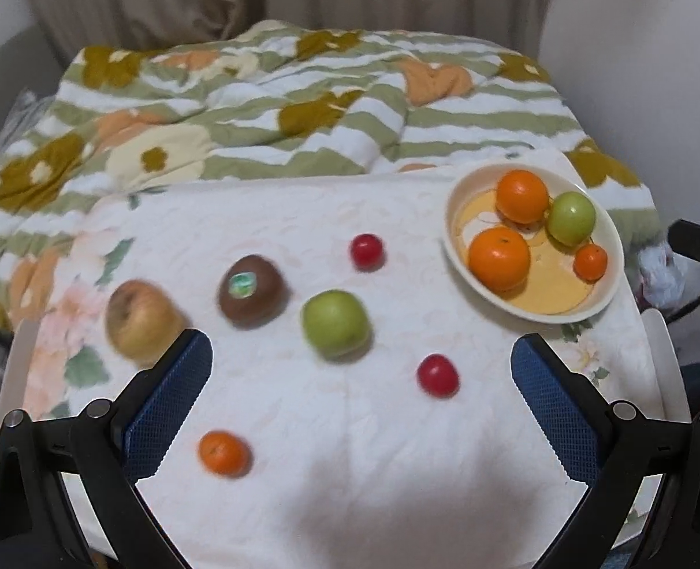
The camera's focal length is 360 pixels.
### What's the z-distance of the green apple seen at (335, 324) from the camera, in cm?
Roughly 25.6 cm.

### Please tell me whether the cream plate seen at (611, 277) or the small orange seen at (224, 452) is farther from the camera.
The cream plate is more distant.

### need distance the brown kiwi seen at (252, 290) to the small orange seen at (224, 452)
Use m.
Best guess: 0.130 m.

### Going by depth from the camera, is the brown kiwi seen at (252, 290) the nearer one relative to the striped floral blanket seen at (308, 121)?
Yep

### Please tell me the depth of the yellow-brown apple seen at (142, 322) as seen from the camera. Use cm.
The yellow-brown apple seen at (142, 322) sits about 24.6 cm away.

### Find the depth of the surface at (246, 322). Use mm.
The surface at (246, 322) sits about 308 mm away.

